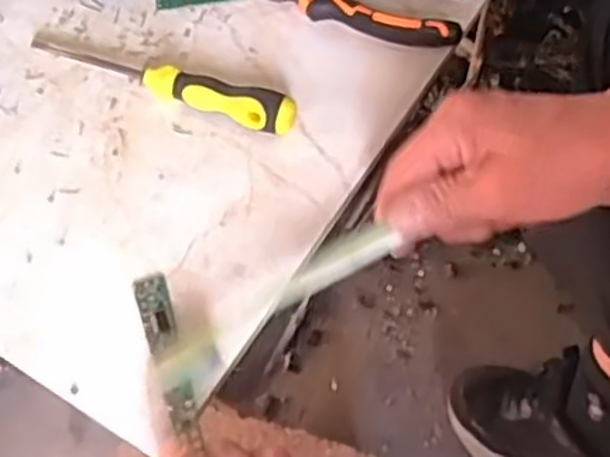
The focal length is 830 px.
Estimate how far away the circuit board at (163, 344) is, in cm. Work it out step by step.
Opposite edges: (146, 275), (191, 443)
Actual span across the line of sight ≈ 7.9 cm
Apparent span = √((191 − 146)² + (443 − 275)²) = 174 px
Distance from the camera = focal length × actual span ÷ apparent span = 830 × 7.9 ÷ 174 = 37.7 cm
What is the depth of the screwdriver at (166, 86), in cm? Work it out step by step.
Opposite edges: (35, 47), (296, 115)
Actual span across the line of sight ≈ 15.1 cm
Apparent span = √((296 − 35)² + (115 − 47)²) = 270 px
Distance from the camera = focal length × actual span ÷ apparent span = 830 × 15.1 ÷ 270 = 46.4 cm
